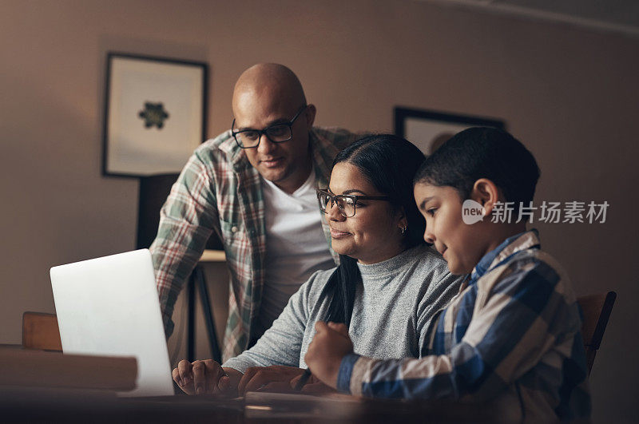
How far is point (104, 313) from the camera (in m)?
1.02
